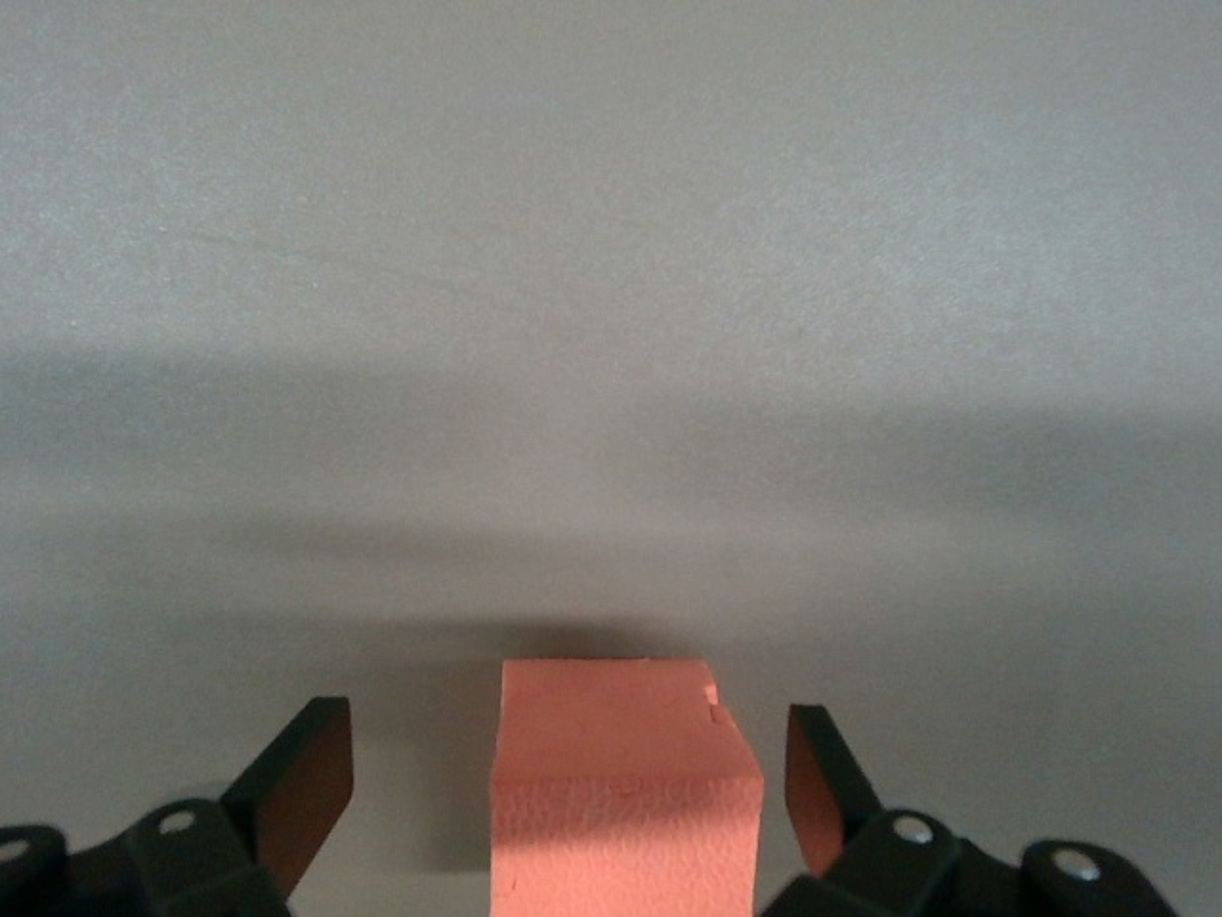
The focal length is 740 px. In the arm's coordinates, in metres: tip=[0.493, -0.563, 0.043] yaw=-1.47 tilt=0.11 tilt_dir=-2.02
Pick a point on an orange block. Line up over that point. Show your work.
Orange block: pixel (621, 784)
Going straight down, the gripper lands at: (570, 746)
Offset right in the image ≈ 0.010 m
Offset up in the image ≈ -0.002 m
Image right, in the arm's axes = (cos(yaw), sin(yaw)) = (cos(-1.47), sin(-1.47)) = (0.101, -0.995)
Image up, in the arm's axes = (-sin(yaw), cos(yaw)) = (0.995, 0.101)
Move = offset right * image right + offset up * image up = 0.010 * (0.101, -0.995) + (-0.002) * (0.995, 0.101) = (-0.001, -0.010) m
Target = tip + move = (0.493, -0.563) + (-0.001, -0.010) = (0.492, -0.573) m
Distance to move = sqrt((-0.001)^2 + (-0.010)^2) = 0.010 m
Lined up already (within 0.02 m)? 0.010 < 0.02, so yes
